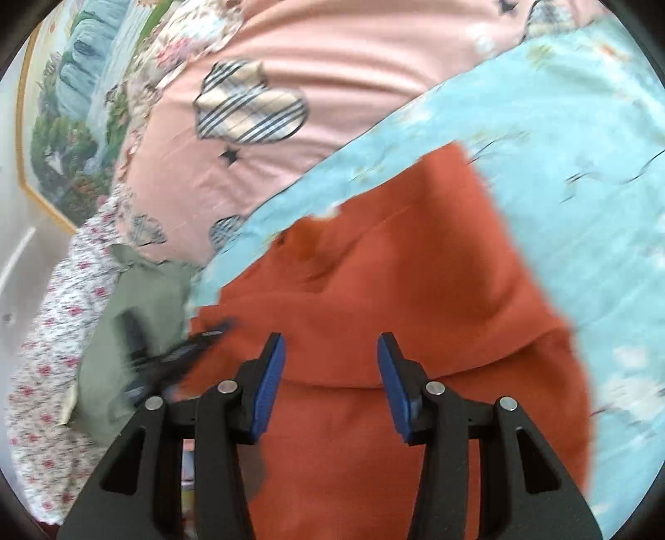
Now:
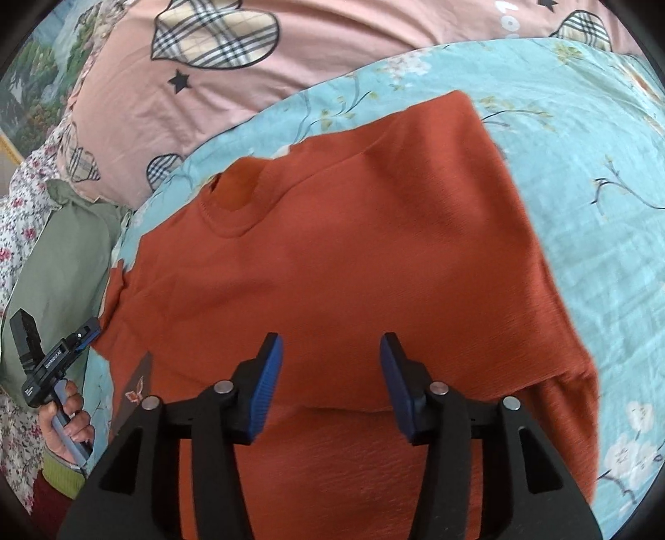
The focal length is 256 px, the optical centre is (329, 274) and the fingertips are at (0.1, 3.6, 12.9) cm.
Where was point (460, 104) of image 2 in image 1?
[456, 151]
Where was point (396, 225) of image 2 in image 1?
[419, 267]
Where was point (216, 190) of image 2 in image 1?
[287, 245]
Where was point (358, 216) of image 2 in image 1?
[393, 262]
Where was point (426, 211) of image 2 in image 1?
[439, 253]
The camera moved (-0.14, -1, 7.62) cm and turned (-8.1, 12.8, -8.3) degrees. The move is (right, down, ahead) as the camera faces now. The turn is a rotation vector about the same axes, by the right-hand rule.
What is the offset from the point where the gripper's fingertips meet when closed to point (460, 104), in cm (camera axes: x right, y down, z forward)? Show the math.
Match in image 1: (456, 151)
Lens distortion: too large to triangulate
Depth ≈ 14.0 cm
Right of the camera ≈ 9.7 cm
Down from the camera ≈ -12.5 cm
Offset = (right, down, depth) − fingertips = (9.7, -12.5, 14.0) − (0.1, 3.6, 12.9) = (9.6, -16.1, 1.1) cm
Between the fingers? no
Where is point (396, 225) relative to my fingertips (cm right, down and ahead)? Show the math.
Match in image 1: (419, 267)
Lens distortion: too large to triangulate
Depth ≈ 15.7 cm
Right of the camera ≈ 4.3 cm
Down from the camera ≈ -3.1 cm
Offset = (right, down, depth) − fingertips = (4.3, -3.1, 15.7) − (0.1, 3.6, 12.9) = (4.2, -6.7, 2.8) cm
Between the fingers? no
